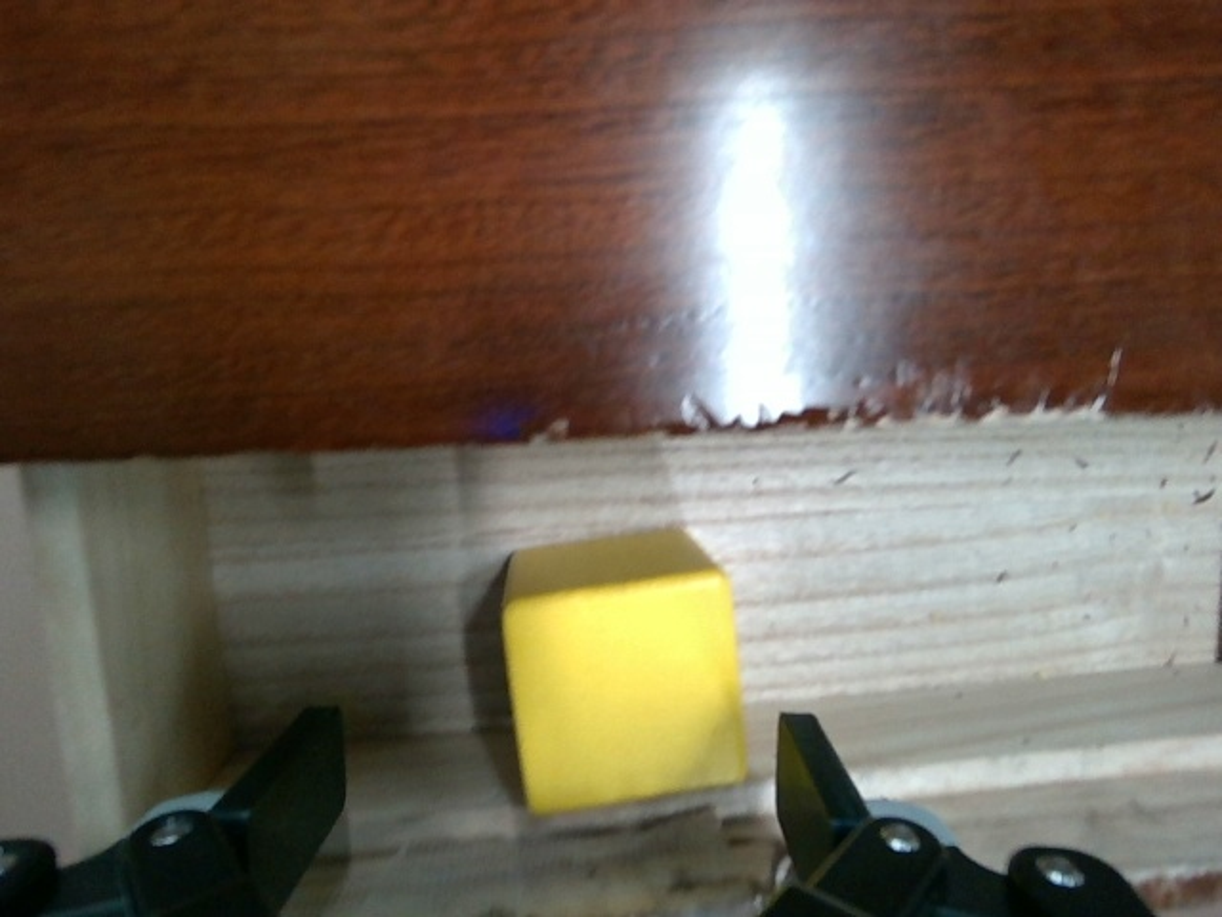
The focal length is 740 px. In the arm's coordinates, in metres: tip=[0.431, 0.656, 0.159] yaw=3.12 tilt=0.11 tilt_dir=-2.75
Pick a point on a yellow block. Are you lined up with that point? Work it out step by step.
Yellow block: pixel (621, 650)
Where the gripper would land: (567, 730)
Offset right in the picture ≈ 0.012 m
Offset up in the picture ≈ 0.020 m
Picture right, in the arm's axes = (cos(yaw), sin(yaw)) = (cos(3.12), sin(3.12)) = (-1.000, 0.022)
Picture up, in the arm's axes = (-sin(yaw), cos(yaw)) = (-0.022, -1.000)
Move = offset right × picture right + offset up × picture up = 0.012 × (-1.000, 0.022) + 0.020 × (-0.022, -1.000) = (-0.012, -0.020) m
Goal = tip + move = (0.431, 0.656) + (-0.012, -0.020) = (0.419, 0.636) m
Length of the move = √((-0.012)² + (-0.020)²) = 0.023 m
Lined up (within 0.02 m)? 0.023 ≥ 0.02, so no
